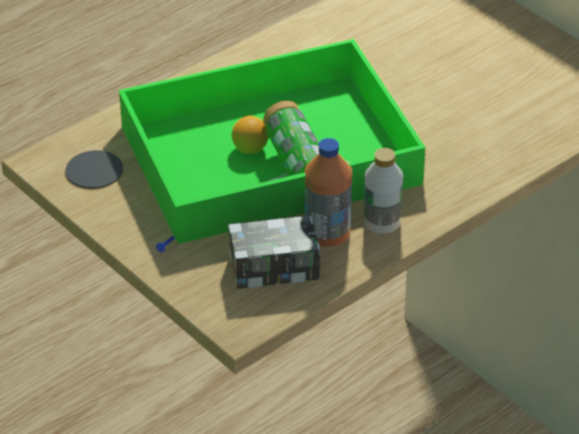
- Judging by the image, how wide do you think the jar at (290, 136) is?
- Around 0.06m
- Please work out how wide the coaster at (94, 169) is.
- Around 0.09m
- How wide must the gripper open to fit around the bottle at (328, 193)?
- Around 0.07m
- In the actual world, the jar at (290, 136) is how far from the coaster at (94, 169)?
- Around 0.32m
